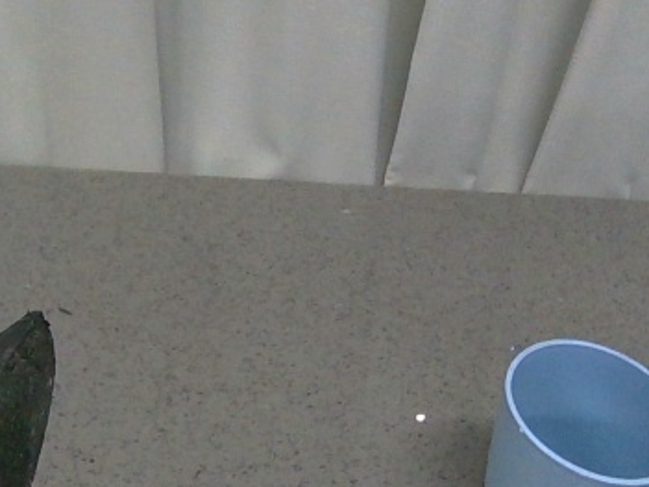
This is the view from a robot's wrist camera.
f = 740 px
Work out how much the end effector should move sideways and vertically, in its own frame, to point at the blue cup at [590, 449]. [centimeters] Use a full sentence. The in-plane displacement from the gripper axis to the blue cup at [590, 449] amounts to 14.6 cm right and 22.9 cm down.
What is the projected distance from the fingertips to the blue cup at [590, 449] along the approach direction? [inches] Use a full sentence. For the fingertips to be even with the blue cup at [590, 449], the arm must advance 7.3 in.
